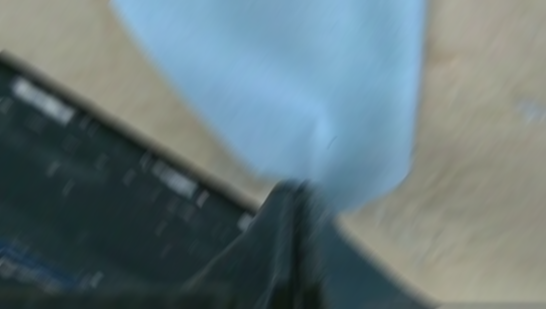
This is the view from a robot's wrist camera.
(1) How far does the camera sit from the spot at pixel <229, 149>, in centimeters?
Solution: about 16.0 centimeters
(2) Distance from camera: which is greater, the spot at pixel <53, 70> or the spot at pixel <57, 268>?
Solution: the spot at pixel <57, 268>
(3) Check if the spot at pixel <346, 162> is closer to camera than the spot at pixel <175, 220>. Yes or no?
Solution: yes
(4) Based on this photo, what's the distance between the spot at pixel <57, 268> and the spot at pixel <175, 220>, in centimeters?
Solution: about 4.9 centimeters
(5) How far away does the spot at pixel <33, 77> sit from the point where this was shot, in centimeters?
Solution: about 15.9 centimeters
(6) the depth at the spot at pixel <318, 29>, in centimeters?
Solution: about 13.2 centimeters
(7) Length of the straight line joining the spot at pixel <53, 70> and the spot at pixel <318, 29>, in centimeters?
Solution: about 7.7 centimeters
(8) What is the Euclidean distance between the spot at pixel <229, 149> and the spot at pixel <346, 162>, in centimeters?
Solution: about 3.4 centimeters
